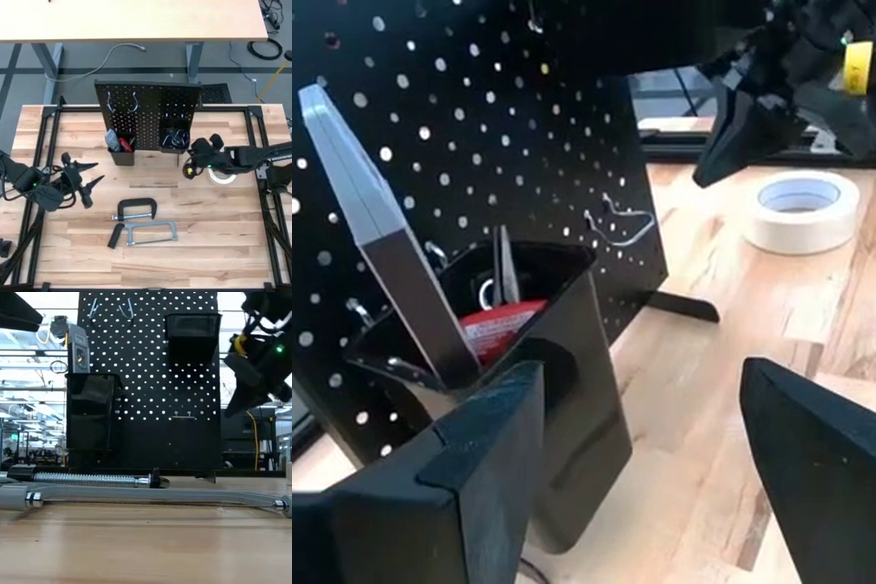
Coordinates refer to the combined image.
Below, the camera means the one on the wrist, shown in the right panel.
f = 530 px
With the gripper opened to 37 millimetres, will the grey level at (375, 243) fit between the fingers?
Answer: Yep.
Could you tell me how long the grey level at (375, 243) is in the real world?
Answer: 111 millimetres.
